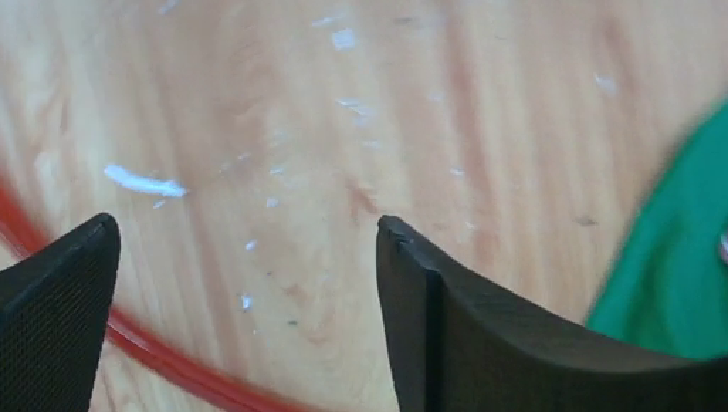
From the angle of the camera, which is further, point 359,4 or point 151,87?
point 359,4

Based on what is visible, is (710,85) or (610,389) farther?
(710,85)

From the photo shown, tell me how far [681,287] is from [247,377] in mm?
248

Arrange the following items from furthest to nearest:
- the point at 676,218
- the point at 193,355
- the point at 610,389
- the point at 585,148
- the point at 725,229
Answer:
the point at 725,229
the point at 676,218
the point at 585,148
the point at 193,355
the point at 610,389

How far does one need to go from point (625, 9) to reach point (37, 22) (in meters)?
0.29

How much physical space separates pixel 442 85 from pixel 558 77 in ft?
0.22

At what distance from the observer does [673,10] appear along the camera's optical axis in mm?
344

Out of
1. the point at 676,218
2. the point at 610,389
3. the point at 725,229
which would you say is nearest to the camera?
the point at 610,389

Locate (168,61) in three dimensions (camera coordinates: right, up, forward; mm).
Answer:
(-80, 59, 238)

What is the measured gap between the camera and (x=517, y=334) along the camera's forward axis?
0.08m

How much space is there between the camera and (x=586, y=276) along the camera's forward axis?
35.9 cm

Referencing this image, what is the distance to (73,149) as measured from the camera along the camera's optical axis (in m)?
0.23

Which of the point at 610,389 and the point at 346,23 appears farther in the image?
the point at 346,23

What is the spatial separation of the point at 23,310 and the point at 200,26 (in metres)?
0.18

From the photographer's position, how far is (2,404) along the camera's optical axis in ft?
0.27

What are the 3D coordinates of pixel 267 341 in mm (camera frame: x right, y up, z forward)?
(-46, -62, 285)

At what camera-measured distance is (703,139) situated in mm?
366

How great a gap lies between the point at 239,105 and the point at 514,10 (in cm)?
14.4

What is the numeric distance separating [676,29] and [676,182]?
0.08 metres

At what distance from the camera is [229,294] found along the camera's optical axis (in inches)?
10.72

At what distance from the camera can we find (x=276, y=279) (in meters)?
0.28

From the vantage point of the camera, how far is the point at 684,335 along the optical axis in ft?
1.24

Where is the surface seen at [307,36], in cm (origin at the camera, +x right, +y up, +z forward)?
(-2.5, 7.4, 26.1)
